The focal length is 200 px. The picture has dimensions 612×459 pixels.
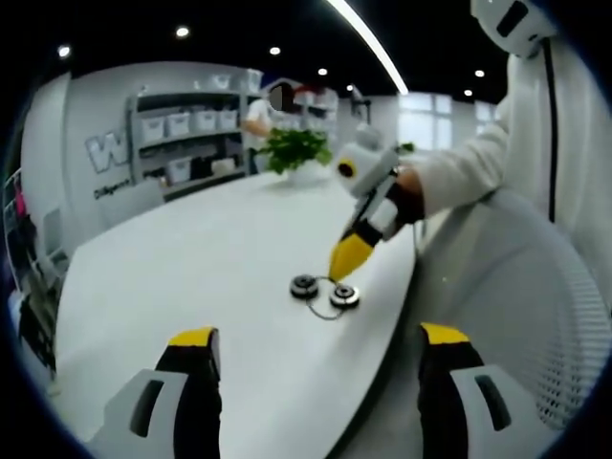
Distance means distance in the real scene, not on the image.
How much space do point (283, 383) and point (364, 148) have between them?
28.2 cm

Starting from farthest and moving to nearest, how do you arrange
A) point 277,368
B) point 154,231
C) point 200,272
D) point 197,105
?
point 197,105
point 154,231
point 200,272
point 277,368

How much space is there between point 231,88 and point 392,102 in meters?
4.044

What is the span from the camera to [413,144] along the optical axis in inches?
139.42

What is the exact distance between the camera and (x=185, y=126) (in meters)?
1.654

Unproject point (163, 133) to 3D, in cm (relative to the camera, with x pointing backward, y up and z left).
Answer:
(-152.7, 107.9, 158.1)

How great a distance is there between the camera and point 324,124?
3.939 metres

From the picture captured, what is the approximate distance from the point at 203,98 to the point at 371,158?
2.616 metres

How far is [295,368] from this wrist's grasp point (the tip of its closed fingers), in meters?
0.116

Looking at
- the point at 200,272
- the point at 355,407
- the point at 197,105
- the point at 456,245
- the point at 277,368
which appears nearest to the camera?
the point at 355,407

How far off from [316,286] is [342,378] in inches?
5.60

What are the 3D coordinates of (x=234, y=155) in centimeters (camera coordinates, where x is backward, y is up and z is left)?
(-283.5, 124.0, 121.7)

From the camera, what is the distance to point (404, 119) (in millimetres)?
4185

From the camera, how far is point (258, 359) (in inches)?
7.77

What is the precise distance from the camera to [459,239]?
0.873 feet

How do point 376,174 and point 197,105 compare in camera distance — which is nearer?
point 376,174

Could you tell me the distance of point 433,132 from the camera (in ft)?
12.782

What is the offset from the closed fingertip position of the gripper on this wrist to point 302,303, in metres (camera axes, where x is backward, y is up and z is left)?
(-0.167, -0.041, 0.018)

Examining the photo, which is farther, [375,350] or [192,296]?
[192,296]

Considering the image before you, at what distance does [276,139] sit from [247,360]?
3.108 feet

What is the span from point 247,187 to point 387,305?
977 mm

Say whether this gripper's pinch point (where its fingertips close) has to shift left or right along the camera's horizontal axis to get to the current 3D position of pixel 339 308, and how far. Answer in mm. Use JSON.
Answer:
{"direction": "right", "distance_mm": 34}

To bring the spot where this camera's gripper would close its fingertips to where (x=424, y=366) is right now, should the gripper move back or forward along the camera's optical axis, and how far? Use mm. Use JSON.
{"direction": "back", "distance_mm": 47}

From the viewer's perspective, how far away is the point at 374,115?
453.5cm

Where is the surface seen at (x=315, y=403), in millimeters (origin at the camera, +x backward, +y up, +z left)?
(-149, -164, -2)

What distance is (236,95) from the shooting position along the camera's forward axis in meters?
1.990
